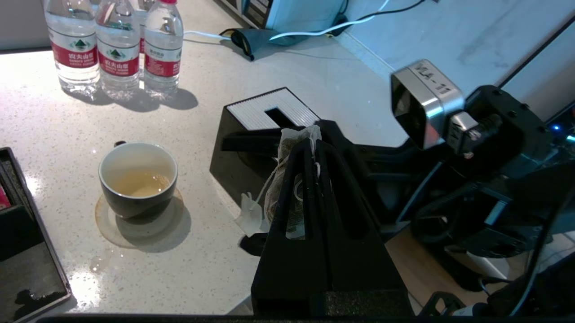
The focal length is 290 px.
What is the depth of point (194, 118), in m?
0.587
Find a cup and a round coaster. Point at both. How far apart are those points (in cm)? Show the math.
Cup: at (138, 166), depth ≈ 41.1 cm
Round coaster: at (130, 232), depth ≈ 41.4 cm
Offset in the image plane ≈ 9.5 cm
Depth offset = 41.4 − 41.1 = 0.3 cm
Total distance = √(offset in the image plane² + depth offset²) = √(9.5² + 0.3²) = 9.5 cm
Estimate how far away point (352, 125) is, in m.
0.753
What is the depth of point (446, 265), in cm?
159.2
